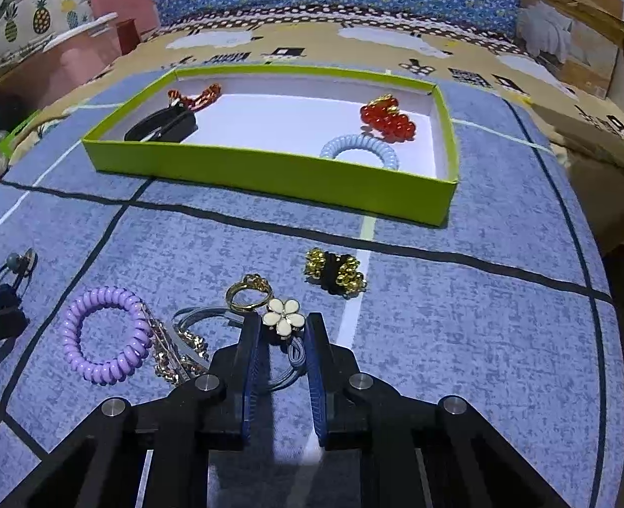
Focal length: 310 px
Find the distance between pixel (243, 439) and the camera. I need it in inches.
2.5 inches.
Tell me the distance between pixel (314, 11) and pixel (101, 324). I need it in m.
1.316 meters.
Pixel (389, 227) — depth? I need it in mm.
169 millimeters.
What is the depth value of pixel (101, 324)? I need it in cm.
12.8 centimeters.
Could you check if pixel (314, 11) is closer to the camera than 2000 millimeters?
Yes.
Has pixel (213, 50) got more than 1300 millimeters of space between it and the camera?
No.
